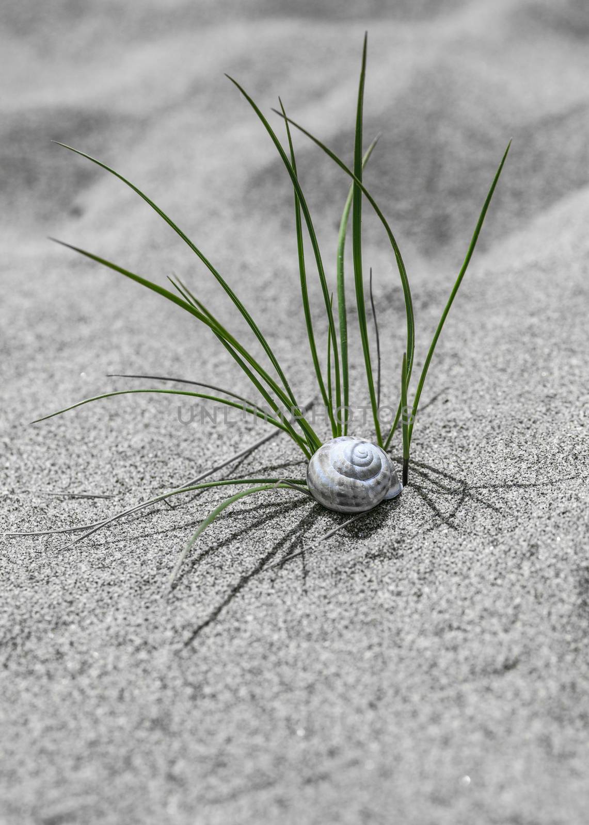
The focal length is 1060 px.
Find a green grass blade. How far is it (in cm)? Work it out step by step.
Location: (359, 246)
Edges: (365, 35), (378, 444)
Size in pixels = √((378 − 365)² + (444 − 35)²) = 409 px
Physical size ≈ 11.5 cm
Depth = focal length × physical size / size in pixels = 1060 × 11.5 / 409 = 29.8 cm
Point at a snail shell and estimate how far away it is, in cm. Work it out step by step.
Location: (351, 475)
Edges: (306, 469), (399, 482)
Size in pixels = √((399 − 306)² + (482 − 469)²) = 94 px
Physical size ≈ 2.7 cm
Depth = focal length × physical size / size in pixels = 1060 × 2.7 / 94 = 30.4 cm
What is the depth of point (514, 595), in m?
0.286
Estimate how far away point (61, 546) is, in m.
0.318
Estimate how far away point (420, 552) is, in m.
0.304
